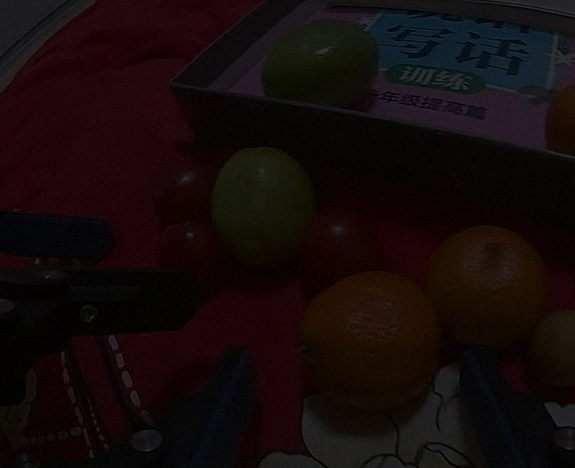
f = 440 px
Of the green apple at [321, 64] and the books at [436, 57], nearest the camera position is the green apple.
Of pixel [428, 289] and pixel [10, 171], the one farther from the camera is pixel [10, 171].
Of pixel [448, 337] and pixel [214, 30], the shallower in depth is pixel [448, 337].
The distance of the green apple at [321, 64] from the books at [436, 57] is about 76 millimetres.
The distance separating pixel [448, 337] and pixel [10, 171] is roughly 298 millimetres.
